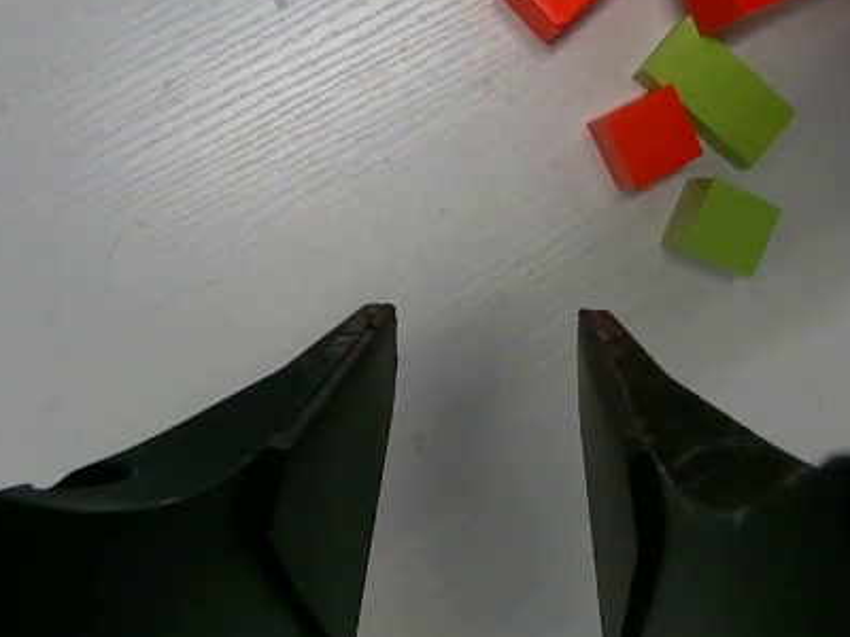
Prompt: What camera-frame translation would place the lime bar located at (721, 226) exactly where the small red cube located at (644, 139) is (left/right, up/down, forward/back)? Use mm. Count right and up and forward as positive.
Response: (-25, +27, -5)

Prompt: Is the small red cube located at (644, 139) too big across to fit between gripper fingers set to 60 millimetres?
Response: no

Prompt: Is the 18 millimetres opening of the gripper too small for the lime bar?
Response: yes

